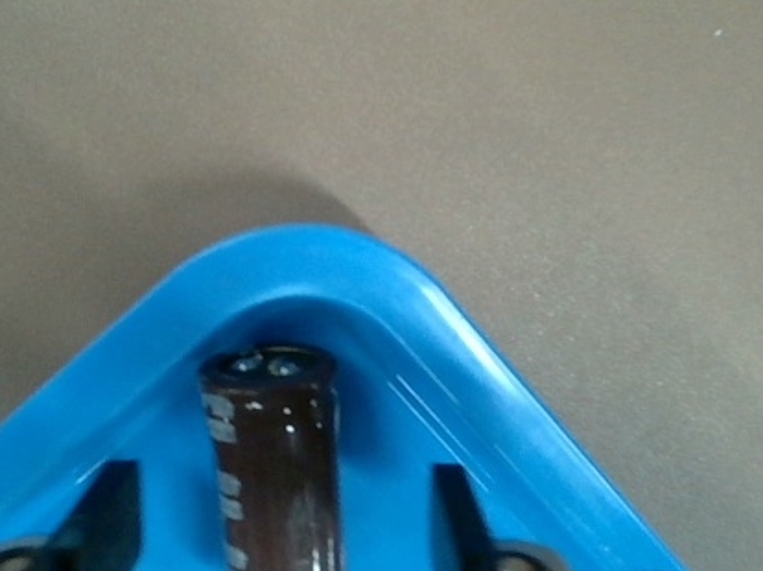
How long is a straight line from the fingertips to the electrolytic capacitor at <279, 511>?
1.1 in.
